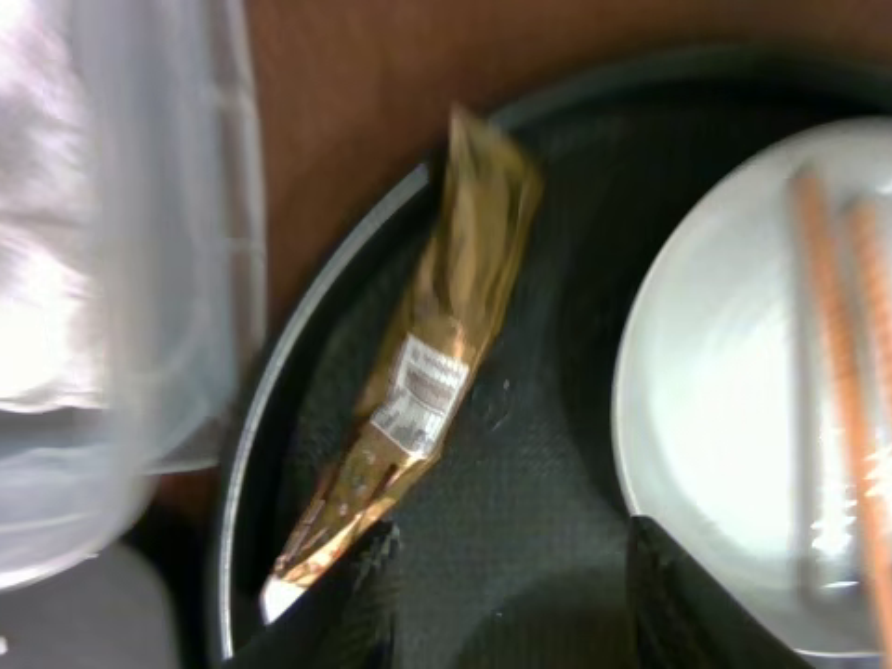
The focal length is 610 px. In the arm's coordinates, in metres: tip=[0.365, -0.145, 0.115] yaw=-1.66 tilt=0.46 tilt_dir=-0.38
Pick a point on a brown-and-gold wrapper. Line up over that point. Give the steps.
Brown-and-gold wrapper: pixel (446, 324)
Spot straight below the gripper: (470, 425)
Gap right in the image ≈ -0.008 m
Gap up in the image ≈ 0.035 m
Image right, in the arm's axes = (cos(yaw), sin(yaw)) = (cos(-1.66), sin(-1.66)) = (-0.089, -0.996)
Image up, in the arm's axes = (-sin(yaw), cos(yaw)) = (0.996, -0.089)
Move = gap right × image right + gap up × image up = -0.008 × (-0.089, -0.996) + 0.035 × (0.996, -0.089) = (0.036, 0.005) m
New position = tip + move = (0.365, -0.145) + (0.036, 0.005) = (0.401, -0.140) m
Length of the move = √(0.036² + 0.005²) = 0.036 m
Lined up to begin with (within 0.02 m)? 0.036 ≥ 0.02, so no
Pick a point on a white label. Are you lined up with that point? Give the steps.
White label: pixel (430, 374)
Spot straight below the gripper: (470, 425)
Gap right in the image ≈ -0.013 m
Gap up in the image ≈ 0.021 m
Image right, in the arm's axes = (cos(yaw), sin(yaw)) = (cos(-1.66), sin(-1.66)) = (-0.089, -0.996)
Image up, in the arm's axes = (-sin(yaw), cos(yaw)) = (0.996, -0.089)
Move = gap right × image right + gap up × image up = -0.013 × (-0.089, -0.996) + 0.021 × (0.996, -0.089) = (0.022, 0.011) m
New position = tip + move = (0.365, -0.145) + (0.022, 0.011) = (0.387, -0.134) m
Length of the move = √(0.022² + 0.011²) = 0.025 m
Lined up (within 0.02 m)? 0.025 ≥ 0.02, so no
